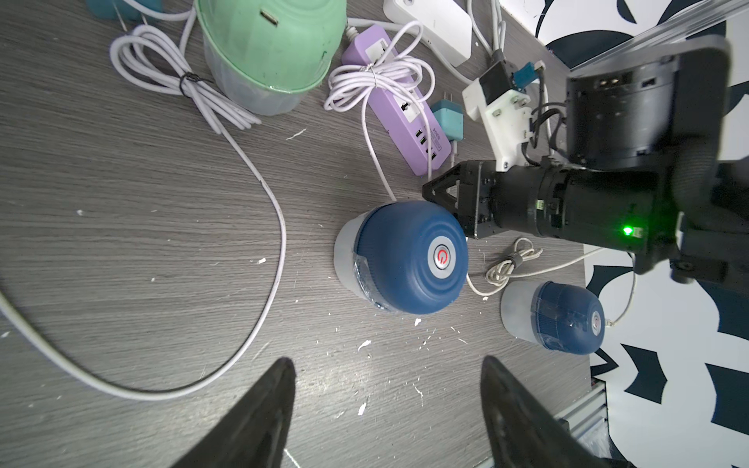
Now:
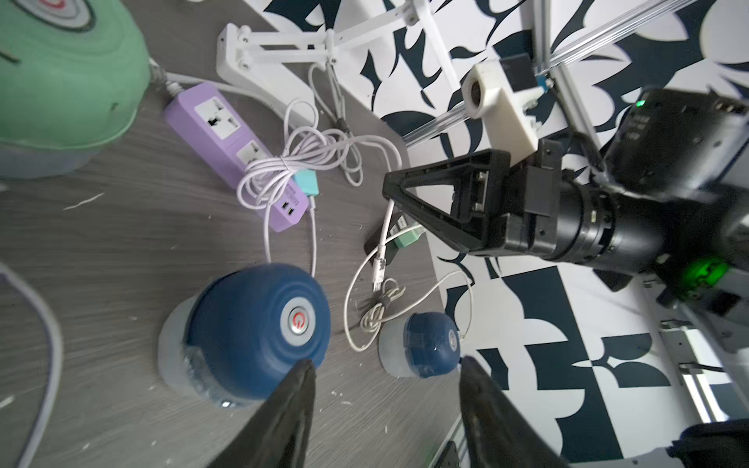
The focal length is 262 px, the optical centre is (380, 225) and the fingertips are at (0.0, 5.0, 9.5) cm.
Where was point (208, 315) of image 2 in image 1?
[372, 234]
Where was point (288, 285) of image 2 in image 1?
[437, 223]
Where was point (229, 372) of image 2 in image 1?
[384, 283]
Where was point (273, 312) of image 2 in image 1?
[422, 244]
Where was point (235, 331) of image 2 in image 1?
[393, 252]
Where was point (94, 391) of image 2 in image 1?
[300, 268]
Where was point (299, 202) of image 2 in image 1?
[442, 148]
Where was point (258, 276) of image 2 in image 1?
[412, 211]
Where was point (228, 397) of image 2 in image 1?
[379, 301]
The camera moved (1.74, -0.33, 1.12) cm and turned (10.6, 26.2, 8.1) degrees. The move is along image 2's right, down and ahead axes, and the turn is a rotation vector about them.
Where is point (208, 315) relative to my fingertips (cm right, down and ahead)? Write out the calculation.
Match in image 1: (372, 234)
Lens distortion: small
Corrected for the turn = (372, 234) rotated by (-10.6, -26.2, -8.1) degrees = (245, 299)
Shift in x = 245 - 208 = 37 px
Pixels from centre = 245 - 380 = -135 px
Depth = (focal length × move right - pixels from centre × move ahead) / shift = (262 × 1.74 - (-135) × 1.12) / 37 = (455.88 - (-151.2)) / 37 = 607.08 / 37 = 16.4 cm
Right of the camera ≈ -10.8 cm
Down from the camera ≈ 5.3 cm
Offset = (right, down, depth) - fingertips = (-10.8, 5.3, 16.4) - (0.0, 5.0, 9.5) = (-10.8, 0.3, 6.9) cm
Would closing now pinch that exact spot? no
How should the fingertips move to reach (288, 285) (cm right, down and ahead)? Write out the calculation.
Match in image 1: (437, 223)
Lens distortion: small
Corrected for the turn = (437, 223) rotated by (-10.6, -26.2, -8.1) degrees = (318, 273)
Shift in x = 318 - 288 = 30 px
Pixels from centre = 318 - 380 = -62 px
Depth = (focal length × move right - pixels from centre × move ahead) / shift = (262 × 1.74 - (-62) × 1.12) / 30 = (455.88 - (-69.44)) / 30 = 525.32 / 30 = 17.5 cm
Right of the camera ≈ -6.2 cm
Down from the camera ≈ 3.7 cm
Offset = (right, down, depth) - fingertips = (-6.2, 3.7, 17.5) - (0.0, 5.0, 9.5) = (-6.2, -1.3, 8.0) cm
Would closing now pinch that exact spot? no
